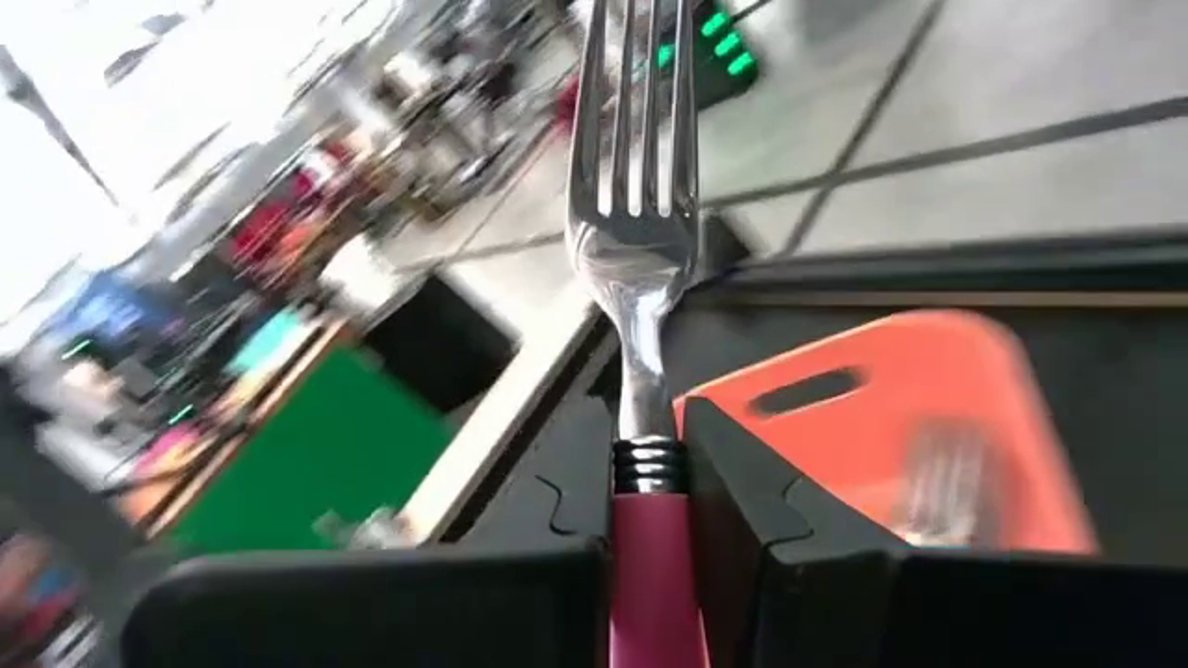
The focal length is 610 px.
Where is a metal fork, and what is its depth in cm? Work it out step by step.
Position in the image: (633, 247)
Edges: (570, 220), (697, 220)
Apparent size = 697 − 570 = 127 px
Actual size ≈ 2.7 cm
Depth = focal length × actual size ÷ apparent size = 610 × 2.7 ÷ 127 = 13.0 cm
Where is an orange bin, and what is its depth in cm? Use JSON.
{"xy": [934, 362], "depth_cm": 21.2}
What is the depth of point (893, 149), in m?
1.986
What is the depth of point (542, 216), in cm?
374.1
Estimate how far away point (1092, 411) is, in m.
0.228
